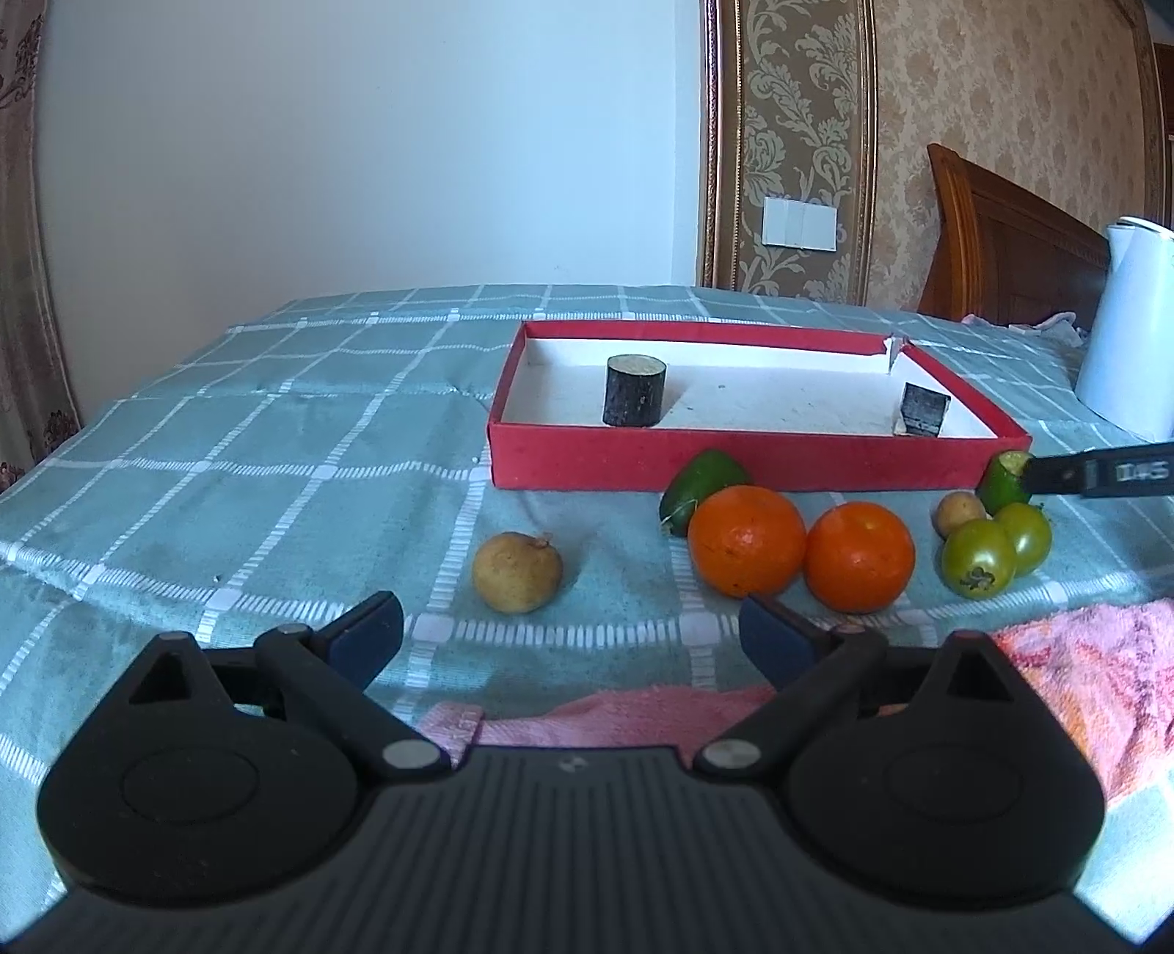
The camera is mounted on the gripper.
Question: width of the small brown fruit? Answer in a sentence.
Answer: From the image, the width of the small brown fruit is estimated at 3.1 cm.

Question: What's the 3D distance the small brown fruit at (516, 571) to the red box at (756, 463)? Answer in a sentence.
Answer: The Euclidean distance from the small brown fruit to the red box measures 12.8 cm.

Question: The small brown fruit — depth? Answer in a sentence.
Answer: Looking through the camera, the small brown fruit is about 17.9 cm away.

Question: How far is the wooden headboard from me, looking through this camera? Answer in a sentence.
Answer: Measured from the camera, the wooden headboard is 97.7 cm away.

